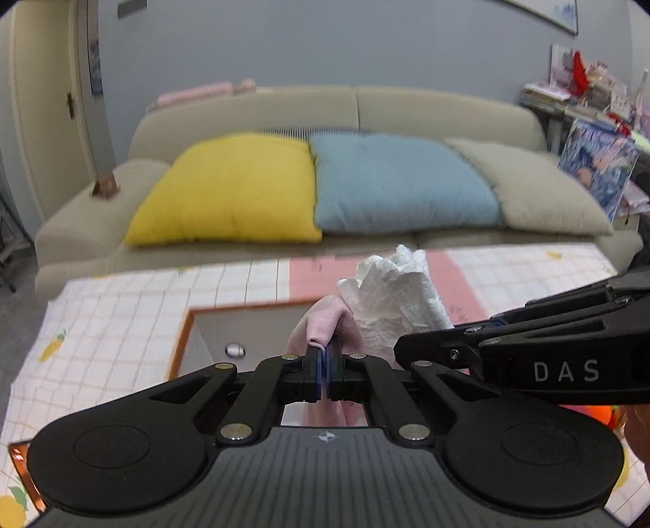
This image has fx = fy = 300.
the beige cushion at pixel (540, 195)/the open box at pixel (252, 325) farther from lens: the beige cushion
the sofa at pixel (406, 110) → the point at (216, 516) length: 130.6 centimetres
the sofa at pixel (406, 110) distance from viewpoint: 108.2 centimetres
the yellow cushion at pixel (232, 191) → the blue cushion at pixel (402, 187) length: 33.8 centimetres
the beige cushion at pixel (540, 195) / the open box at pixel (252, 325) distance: 68.6 centimetres
